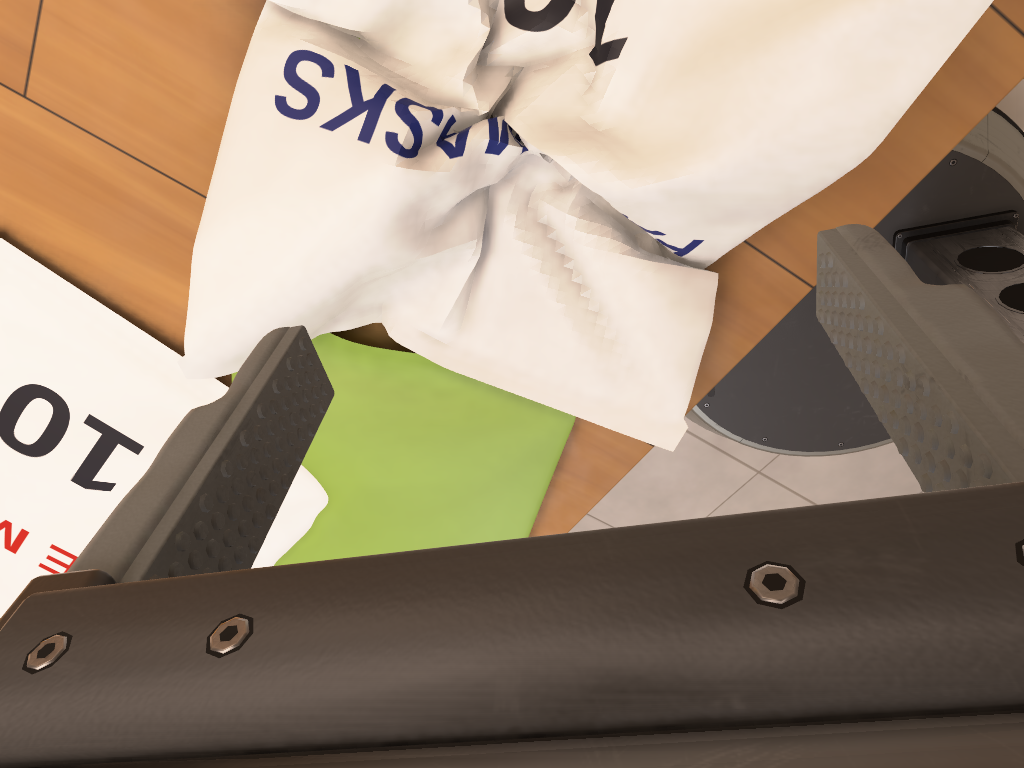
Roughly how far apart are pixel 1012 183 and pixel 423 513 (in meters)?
0.783

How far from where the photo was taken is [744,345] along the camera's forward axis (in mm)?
406

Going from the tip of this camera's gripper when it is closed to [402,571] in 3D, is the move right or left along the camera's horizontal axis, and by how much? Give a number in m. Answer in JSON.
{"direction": "left", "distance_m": 0.020}

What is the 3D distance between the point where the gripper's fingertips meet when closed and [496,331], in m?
0.239

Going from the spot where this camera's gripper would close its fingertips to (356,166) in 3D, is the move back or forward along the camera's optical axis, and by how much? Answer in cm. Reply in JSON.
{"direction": "forward", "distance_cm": 13.8}

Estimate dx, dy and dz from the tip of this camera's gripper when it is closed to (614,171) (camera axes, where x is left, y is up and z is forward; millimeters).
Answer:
(-35, 76, 139)

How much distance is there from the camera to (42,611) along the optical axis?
0.075m

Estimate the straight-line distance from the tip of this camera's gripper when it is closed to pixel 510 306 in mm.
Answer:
230

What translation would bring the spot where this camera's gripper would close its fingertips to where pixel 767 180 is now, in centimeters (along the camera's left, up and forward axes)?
(-9.4, 6.8, 12.4)

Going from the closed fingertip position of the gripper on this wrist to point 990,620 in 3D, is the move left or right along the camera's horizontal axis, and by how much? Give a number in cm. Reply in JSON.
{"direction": "right", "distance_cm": 2.6}

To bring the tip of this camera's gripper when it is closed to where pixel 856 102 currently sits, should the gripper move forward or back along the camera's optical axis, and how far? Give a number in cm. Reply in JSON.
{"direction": "forward", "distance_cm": 9.6}

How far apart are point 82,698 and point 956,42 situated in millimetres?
290

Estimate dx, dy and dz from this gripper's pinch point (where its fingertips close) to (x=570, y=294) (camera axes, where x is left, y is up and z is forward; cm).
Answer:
(-2.2, 3.4, 21.5)

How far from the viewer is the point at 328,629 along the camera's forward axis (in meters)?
0.064

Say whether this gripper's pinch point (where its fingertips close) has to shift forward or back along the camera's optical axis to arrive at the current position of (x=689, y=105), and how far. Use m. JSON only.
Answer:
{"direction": "forward", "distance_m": 0.124}

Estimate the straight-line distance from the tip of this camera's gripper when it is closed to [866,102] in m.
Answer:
0.176

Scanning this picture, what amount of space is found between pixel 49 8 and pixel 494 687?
40.3 cm

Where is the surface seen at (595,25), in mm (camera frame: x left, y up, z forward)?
(-36, 154, 296)

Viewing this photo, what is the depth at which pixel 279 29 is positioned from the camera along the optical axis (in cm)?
30.1

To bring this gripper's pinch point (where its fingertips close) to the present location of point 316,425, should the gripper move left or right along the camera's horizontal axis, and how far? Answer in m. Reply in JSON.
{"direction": "left", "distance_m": 0.053}
